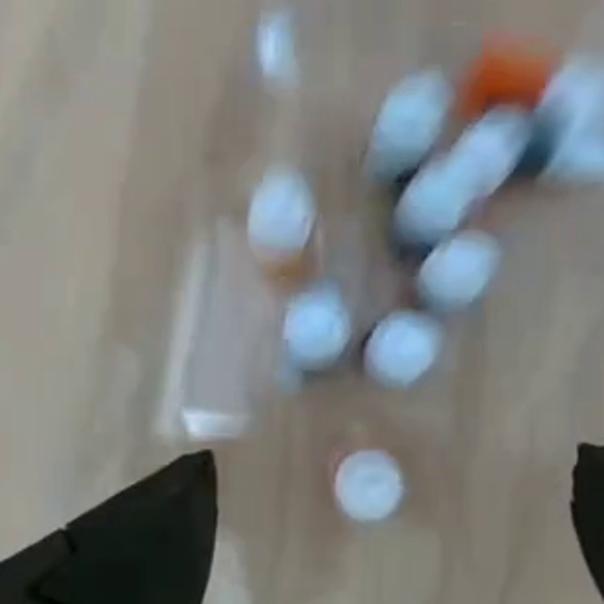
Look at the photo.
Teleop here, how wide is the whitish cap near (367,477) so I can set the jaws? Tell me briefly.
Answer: For the whitish cap near (367,477), the width is 1.8 centimetres.
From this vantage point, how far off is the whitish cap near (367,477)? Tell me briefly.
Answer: The distance from the camera to the whitish cap near (367,477) is 16.4 centimetres.
